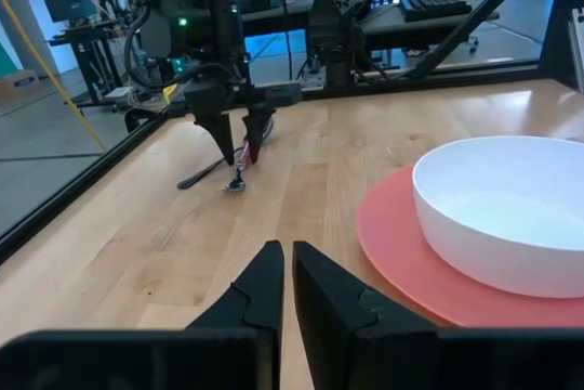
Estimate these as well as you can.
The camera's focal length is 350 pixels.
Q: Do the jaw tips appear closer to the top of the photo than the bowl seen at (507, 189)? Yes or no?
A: no
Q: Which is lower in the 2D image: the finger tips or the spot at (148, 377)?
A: the spot at (148, 377)
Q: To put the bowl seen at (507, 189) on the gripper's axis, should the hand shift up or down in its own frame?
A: down
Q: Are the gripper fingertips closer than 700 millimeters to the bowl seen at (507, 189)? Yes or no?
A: yes
